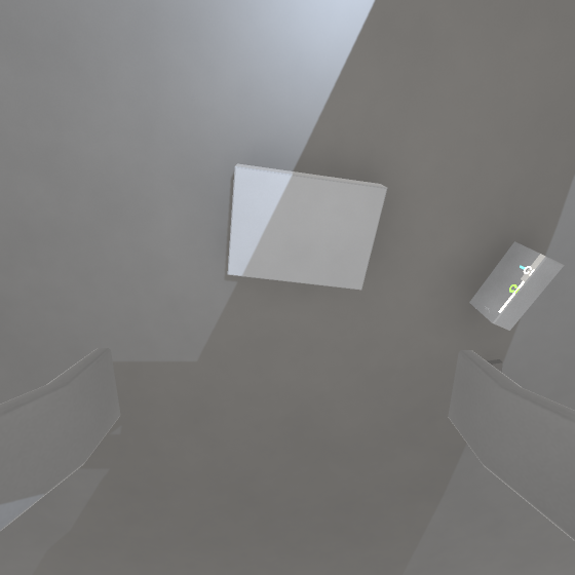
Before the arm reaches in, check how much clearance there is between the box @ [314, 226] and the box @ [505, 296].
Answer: 9.1 cm
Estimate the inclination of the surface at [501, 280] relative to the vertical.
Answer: 0°
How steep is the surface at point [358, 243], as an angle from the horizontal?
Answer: 0°
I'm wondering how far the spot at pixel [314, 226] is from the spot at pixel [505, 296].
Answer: 14.0 cm
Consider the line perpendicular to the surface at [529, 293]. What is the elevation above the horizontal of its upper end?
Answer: 90°
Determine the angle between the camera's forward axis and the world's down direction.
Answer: 25°
